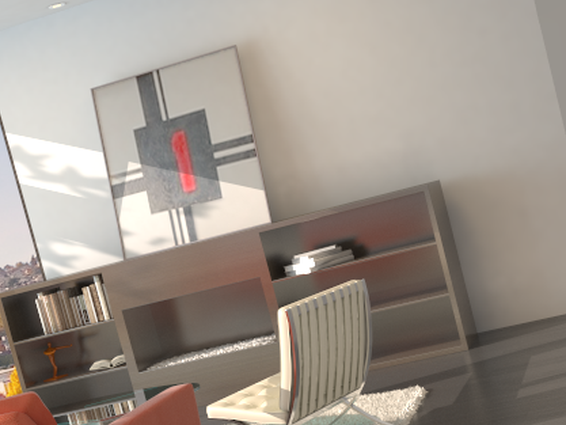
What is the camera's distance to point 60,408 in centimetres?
698

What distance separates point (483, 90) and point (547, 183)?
81cm

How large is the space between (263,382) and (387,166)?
3039mm

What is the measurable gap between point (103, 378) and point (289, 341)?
4.25m

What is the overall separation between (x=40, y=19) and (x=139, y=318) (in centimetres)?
253

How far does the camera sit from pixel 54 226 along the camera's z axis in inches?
380

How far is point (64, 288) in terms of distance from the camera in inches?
375

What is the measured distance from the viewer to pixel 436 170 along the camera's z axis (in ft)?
28.9

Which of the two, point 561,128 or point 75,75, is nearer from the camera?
point 561,128

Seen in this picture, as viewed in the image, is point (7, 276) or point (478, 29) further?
point (7, 276)

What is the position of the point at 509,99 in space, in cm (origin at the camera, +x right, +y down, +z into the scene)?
(161, -80, 863)

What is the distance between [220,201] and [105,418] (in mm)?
3076

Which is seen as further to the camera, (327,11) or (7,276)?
(7,276)

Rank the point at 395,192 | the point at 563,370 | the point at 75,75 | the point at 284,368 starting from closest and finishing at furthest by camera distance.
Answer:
the point at 284,368 < the point at 563,370 < the point at 395,192 < the point at 75,75

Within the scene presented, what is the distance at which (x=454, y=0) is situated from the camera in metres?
8.69

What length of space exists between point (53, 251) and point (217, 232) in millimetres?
1573

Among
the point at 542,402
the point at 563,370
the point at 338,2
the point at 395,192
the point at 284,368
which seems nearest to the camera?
the point at 284,368

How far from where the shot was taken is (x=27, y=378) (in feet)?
30.0

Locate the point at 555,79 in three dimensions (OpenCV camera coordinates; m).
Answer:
(0.67, -0.32, 2.97)

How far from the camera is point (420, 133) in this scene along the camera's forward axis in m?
8.82

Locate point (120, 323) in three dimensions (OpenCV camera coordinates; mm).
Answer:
(-1200, 820, 8834)

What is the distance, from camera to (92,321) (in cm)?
894

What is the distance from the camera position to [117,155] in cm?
922
